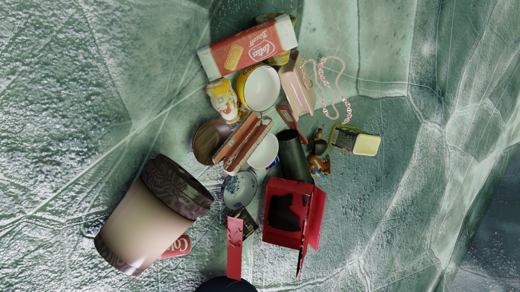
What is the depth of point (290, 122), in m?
1.06
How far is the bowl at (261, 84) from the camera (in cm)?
93.2
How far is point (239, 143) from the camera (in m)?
0.91
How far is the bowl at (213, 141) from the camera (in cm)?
91.8
